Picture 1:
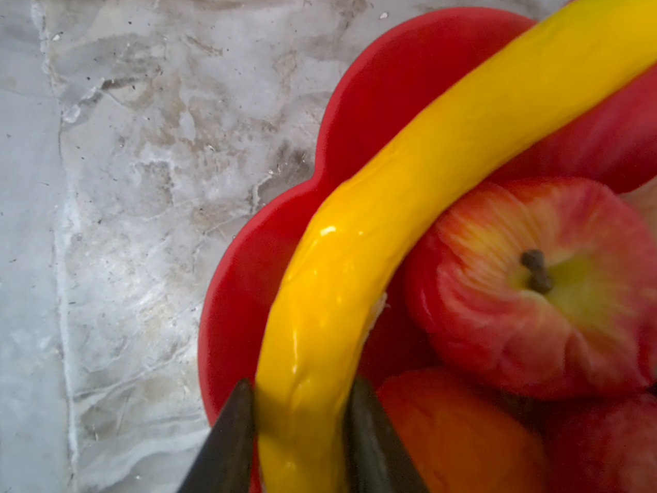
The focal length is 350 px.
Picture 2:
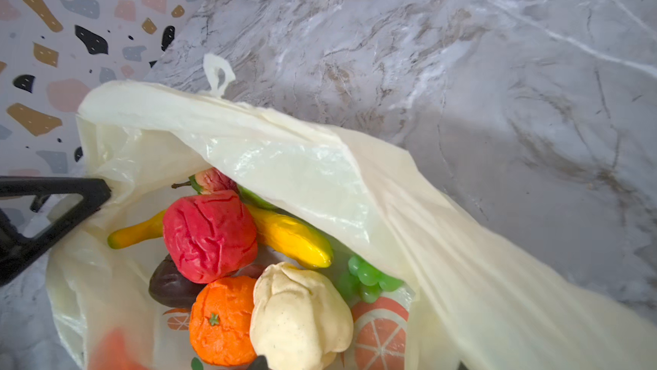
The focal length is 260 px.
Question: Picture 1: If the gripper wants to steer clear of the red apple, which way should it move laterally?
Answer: left

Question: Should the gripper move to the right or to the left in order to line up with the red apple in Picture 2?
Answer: left

